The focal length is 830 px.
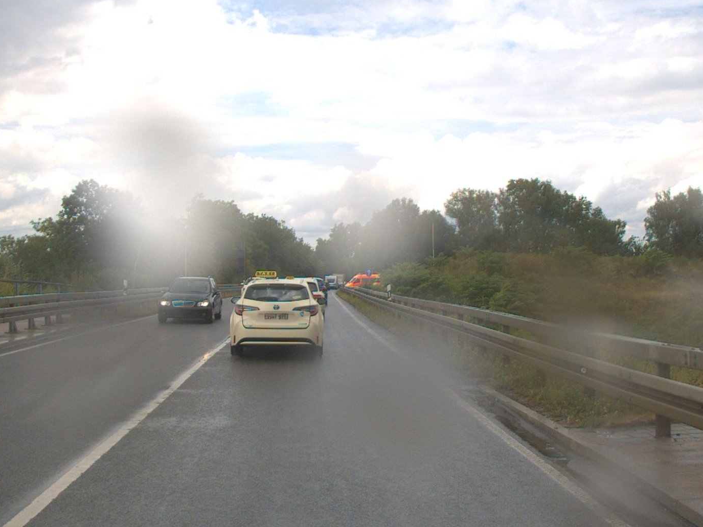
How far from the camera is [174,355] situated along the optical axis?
15.6 meters

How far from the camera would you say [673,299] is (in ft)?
266

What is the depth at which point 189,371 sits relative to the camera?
1309cm

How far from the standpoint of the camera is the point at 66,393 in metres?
10.7

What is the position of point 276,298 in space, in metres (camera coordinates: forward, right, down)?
(14.74, -1.33, 0.60)

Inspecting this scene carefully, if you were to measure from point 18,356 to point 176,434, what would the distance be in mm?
8356

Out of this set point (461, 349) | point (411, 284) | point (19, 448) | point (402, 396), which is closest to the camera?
point (19, 448)

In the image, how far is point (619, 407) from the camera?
9281 millimetres

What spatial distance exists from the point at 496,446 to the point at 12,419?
5.04 meters

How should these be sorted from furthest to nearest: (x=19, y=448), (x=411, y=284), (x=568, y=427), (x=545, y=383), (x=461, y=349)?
(x=411, y=284) > (x=461, y=349) > (x=545, y=383) > (x=568, y=427) > (x=19, y=448)

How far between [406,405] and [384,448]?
8.61 feet

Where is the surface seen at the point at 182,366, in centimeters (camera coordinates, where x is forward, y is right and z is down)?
(1370, -283, 165)

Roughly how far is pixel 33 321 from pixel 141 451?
48.5ft

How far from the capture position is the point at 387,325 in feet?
85.1

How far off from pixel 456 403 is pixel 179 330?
13.6 m

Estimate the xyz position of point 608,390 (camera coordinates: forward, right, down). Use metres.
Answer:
(8.37, 2.57, 1.22)

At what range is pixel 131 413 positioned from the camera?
920 cm

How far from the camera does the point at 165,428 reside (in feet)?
27.0

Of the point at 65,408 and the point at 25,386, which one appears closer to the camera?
the point at 65,408

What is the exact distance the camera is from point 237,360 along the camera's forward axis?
14814 millimetres

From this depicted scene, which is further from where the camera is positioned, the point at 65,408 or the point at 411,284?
the point at 411,284

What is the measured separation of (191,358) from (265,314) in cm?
180

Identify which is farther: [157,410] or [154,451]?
[157,410]
